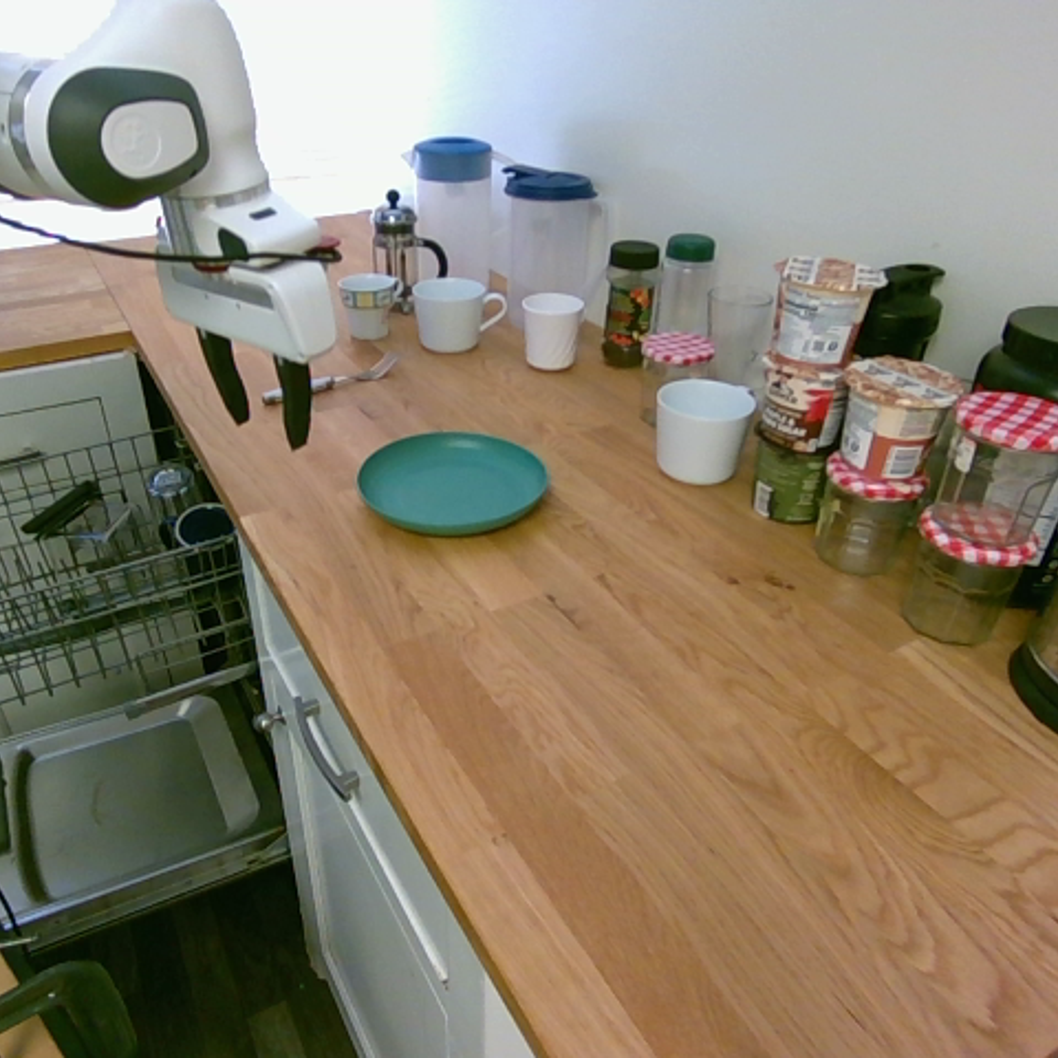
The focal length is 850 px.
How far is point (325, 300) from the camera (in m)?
0.67
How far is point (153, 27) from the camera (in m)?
0.57
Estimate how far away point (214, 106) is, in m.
0.61
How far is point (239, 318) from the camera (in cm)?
70.5
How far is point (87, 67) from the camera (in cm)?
53.4
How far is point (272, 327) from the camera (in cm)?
67.9
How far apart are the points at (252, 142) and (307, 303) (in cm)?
12.6
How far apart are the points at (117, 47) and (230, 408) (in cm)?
32.0
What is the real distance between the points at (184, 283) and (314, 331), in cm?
15.6
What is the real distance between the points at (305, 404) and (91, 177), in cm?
24.8
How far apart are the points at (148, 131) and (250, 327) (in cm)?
17.3
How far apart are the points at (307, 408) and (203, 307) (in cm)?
12.3
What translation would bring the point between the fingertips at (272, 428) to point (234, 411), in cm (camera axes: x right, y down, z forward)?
-3.8, -1.8, 1.1
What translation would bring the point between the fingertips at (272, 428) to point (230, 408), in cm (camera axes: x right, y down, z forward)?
-4.2, -2.0, 1.0
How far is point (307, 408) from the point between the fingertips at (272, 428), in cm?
6.1
